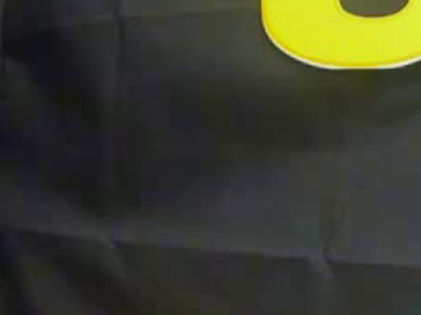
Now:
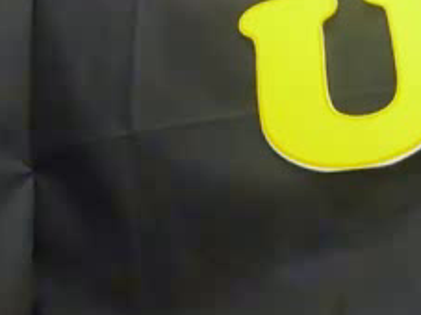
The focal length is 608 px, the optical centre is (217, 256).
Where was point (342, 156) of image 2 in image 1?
[346, 55]
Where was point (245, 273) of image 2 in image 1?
[227, 171]
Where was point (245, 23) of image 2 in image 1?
out of view
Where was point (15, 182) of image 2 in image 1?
out of view
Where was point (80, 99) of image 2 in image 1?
out of view
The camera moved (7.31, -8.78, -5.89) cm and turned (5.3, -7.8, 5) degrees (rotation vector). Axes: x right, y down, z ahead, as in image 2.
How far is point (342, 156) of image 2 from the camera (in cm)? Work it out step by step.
In image 1: (346, 55)
Lens distortion: too large to triangulate
Estimated depth ≈ 77.6 cm
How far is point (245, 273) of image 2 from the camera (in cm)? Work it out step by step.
In image 1: (227, 171)
Lens distortion: too large to triangulate
Estimated depth ≈ 85.6 cm
